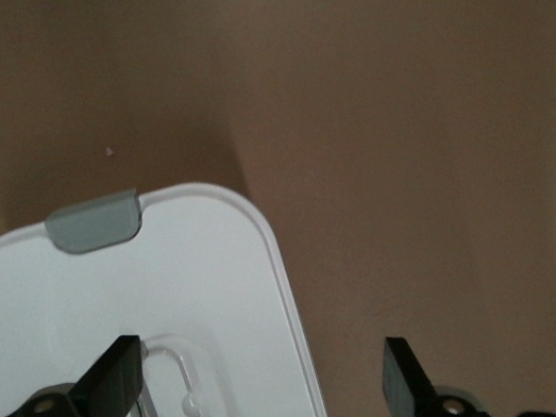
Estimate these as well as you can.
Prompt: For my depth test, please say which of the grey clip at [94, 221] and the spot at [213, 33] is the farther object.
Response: spot at [213, 33]

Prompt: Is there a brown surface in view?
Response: Yes, a brown surface fills much of the view.

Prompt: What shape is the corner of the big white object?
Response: Its corner is smoothly rounded.

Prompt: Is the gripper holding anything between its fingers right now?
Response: Nothing that I can see.

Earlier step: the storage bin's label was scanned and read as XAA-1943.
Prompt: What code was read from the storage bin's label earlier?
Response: XAA-1943

